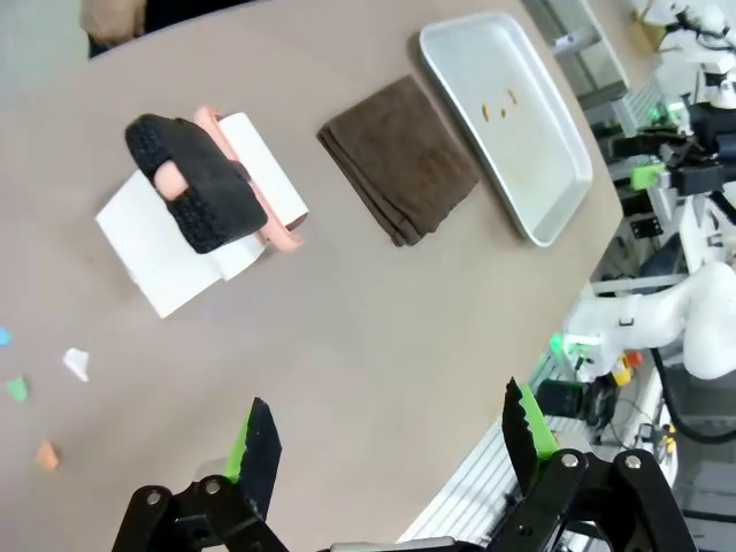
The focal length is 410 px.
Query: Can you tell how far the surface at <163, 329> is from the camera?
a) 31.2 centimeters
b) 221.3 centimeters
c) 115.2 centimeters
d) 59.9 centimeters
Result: a)
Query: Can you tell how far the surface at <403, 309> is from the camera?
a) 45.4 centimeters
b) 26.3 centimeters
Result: a)
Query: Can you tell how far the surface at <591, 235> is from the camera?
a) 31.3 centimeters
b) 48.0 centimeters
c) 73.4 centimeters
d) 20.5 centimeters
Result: c)
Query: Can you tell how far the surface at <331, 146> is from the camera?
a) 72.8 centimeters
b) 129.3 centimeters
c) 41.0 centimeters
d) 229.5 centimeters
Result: c)
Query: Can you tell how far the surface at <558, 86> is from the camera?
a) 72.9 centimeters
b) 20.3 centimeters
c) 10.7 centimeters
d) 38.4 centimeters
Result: a)
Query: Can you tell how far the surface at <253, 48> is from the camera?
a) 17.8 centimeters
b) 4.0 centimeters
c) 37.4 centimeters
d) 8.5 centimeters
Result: c)
